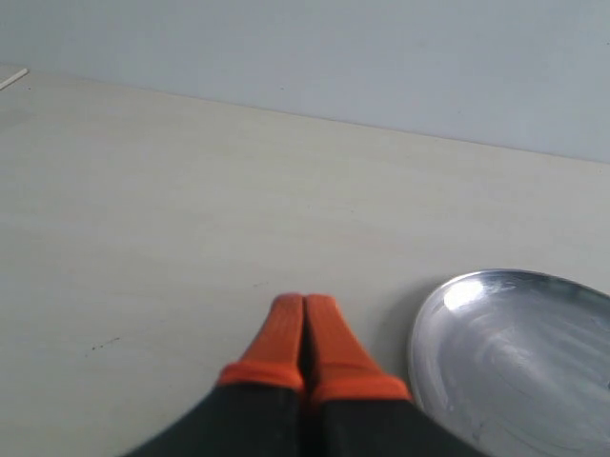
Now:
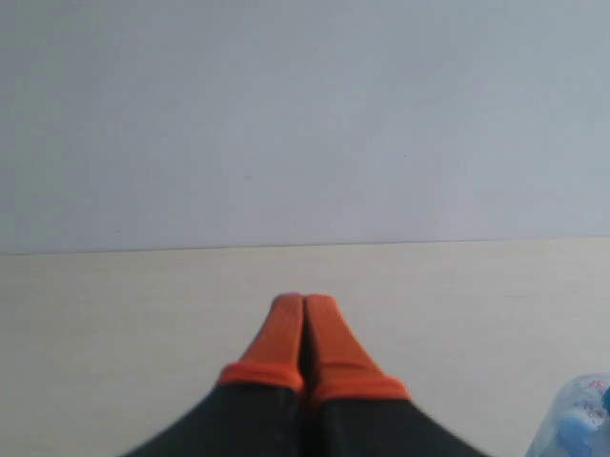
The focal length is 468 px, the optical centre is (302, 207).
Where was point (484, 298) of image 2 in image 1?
out of view
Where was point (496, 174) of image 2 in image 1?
out of view
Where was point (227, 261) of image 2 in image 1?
[380, 136]
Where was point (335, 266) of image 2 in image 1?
[499, 161]
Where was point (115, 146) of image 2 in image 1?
out of view
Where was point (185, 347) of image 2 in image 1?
[338, 187]
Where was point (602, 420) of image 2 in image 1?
out of view
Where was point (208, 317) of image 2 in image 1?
[361, 171]
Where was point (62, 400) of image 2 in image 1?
[221, 196]
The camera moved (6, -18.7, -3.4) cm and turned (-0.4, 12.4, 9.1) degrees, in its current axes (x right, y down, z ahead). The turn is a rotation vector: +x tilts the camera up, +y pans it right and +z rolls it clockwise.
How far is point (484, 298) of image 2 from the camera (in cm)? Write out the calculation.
Match in image 1: out of view, so can't triangulate
Estimated depth ~ 70.7 cm
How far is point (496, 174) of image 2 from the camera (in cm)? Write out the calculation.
Match in image 1: out of view, so can't triangulate
Estimated depth ~ 75.7 cm
